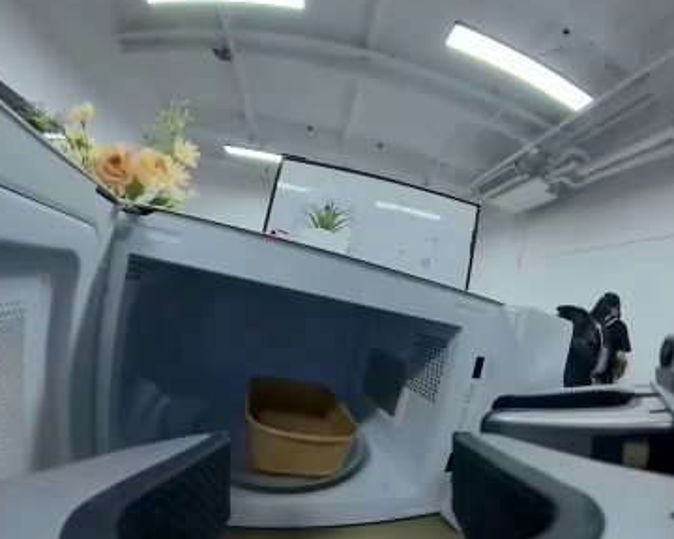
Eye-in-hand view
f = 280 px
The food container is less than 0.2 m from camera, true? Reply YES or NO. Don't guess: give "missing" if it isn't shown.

NO.

